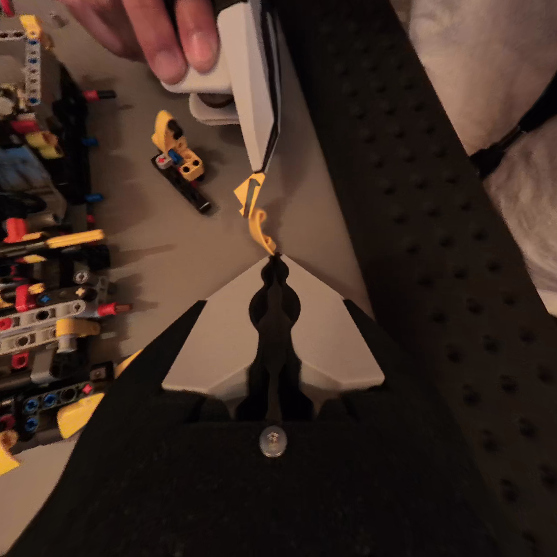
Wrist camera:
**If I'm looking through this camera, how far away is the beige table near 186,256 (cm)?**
15.6 cm.

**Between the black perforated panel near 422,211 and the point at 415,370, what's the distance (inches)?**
4.8 in.

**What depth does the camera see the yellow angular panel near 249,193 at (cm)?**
13.4 cm.

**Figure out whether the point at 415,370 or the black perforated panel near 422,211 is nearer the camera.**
The point at 415,370.

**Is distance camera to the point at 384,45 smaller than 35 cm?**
Yep.

